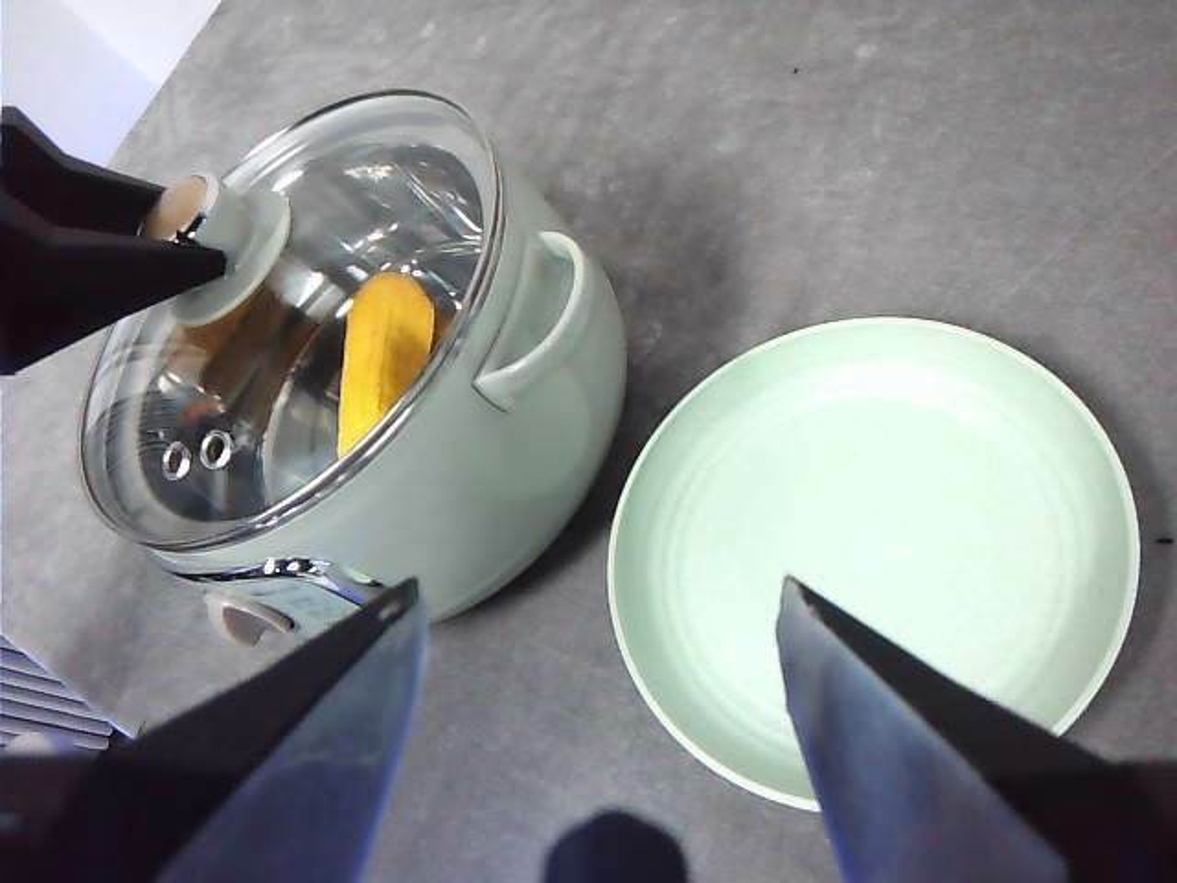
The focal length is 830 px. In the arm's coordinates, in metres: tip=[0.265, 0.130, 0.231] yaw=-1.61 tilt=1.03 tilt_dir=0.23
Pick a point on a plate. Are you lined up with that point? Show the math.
Plate: pixel (885, 552)
Where the gripper would land if lowered vertically: (850, 832)
Offset right in the image ≈ 0.033 m
Offset up in the image ≈ 0.099 m
Image right, in the arm's axes = (cos(yaw), sin(yaw)) = (cos(-1.61), sin(-1.61)) = (-0.039, -0.999)
Image up, in the arm's axes = (-sin(yaw), cos(yaw)) = (0.999, -0.039)
Move = offset right × image right + offset up × image up = 0.033 × (-0.039, -0.999) + 0.099 × (0.999, -0.039) = (0.098, -0.037) m
Goal = tip + move = (0.265, 0.130) + (0.098, -0.037) = (0.363, 0.093) m
Length of the move = √(0.098² + (-0.037)²) = 0.105 m
Lined up (within 0.02 m)? 0.105 ≥ 0.02, so no
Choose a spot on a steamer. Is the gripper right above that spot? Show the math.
Steamer: pixel (514, 460)
Where the gripper would land if lowered vertically: (850, 832)
Offset right in the image ≈ -0.101 m
Offset up in the image ≈ 0.136 m
Image right, in the arm's axes = (cos(yaw), sin(yaw)) = (cos(-1.61), sin(-1.61)) = (-0.039, -0.999)
Image up, in the arm's axes = (-sin(yaw), cos(yaw)) = (0.999, -0.039)
Move = offset right × image right + offset up × image up = -0.101 × (-0.039, -0.999) + 0.136 × (0.999, -0.039) = (0.140, 0.096) m
Goal = tip + move = (0.265, 0.130) + (0.140, 0.096) = (0.405, 0.226) m
Length of the move = √(0.140² + 0.096²) = 0.170 m
Lined up (within 0.02 m)? 0.170 ≥ 0.02, so no
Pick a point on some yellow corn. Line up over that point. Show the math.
Yellow corn: pixel (387, 361)
Where the gripper would land if lowered vertically: (850, 832)
Offset right in the image ≈ -0.169 m
Offset up in the image ≈ 0.204 m
Image right, in the arm's axes = (cos(yaw), sin(yaw)) = (cos(-1.61), sin(-1.61)) = (-0.039, -0.999)
Image up, in the arm's axes = (-sin(yaw), cos(yaw)) = (0.999, -0.039)
Move = offset right × image right + offset up × image up = -0.169 × (-0.039, -0.999) + 0.204 × (0.999, -0.039) = (0.210, 0.161) m
Goal = tip + move = (0.265, 0.130) + (0.210, 0.161) = (0.475, 0.291) m
Length of the move = √(0.210² + 0.161²) = 0.265 m
Lined up before the move (within 0.02 m)? 0.265 ≥ 0.02, so no
